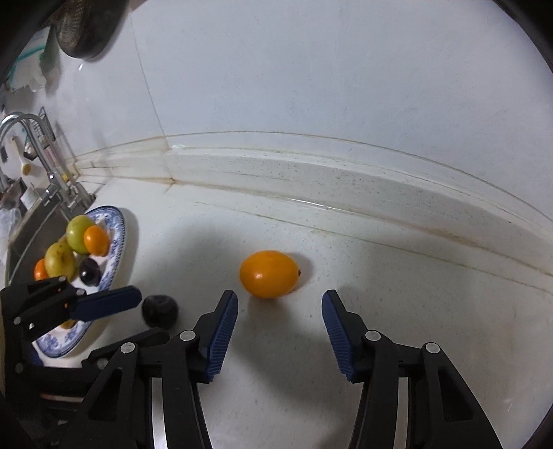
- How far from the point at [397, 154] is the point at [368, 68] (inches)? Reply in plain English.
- Straight line: 2.8 inches.
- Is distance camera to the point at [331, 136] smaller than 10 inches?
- yes
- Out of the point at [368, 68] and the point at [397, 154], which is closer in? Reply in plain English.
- the point at [368, 68]
